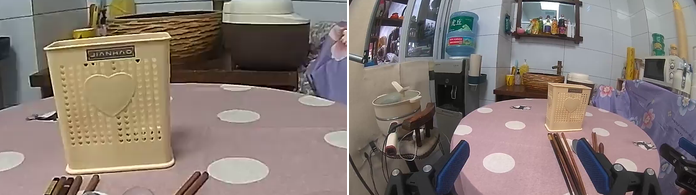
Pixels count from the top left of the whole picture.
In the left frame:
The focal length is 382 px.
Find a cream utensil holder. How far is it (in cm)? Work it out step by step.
Location: (111, 105)
Opposite edges: (107, 36), (117, 171)
Span in the image = √((117 - 107)² + (171 - 36)²) = 135 px
Real span ≈ 16.0 cm
Distance = focal length · real span / span in the image = 382 · 16.0 / 135 = 45.3 cm
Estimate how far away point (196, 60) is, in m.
1.101
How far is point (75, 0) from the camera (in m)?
1.384
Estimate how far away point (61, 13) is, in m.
1.283
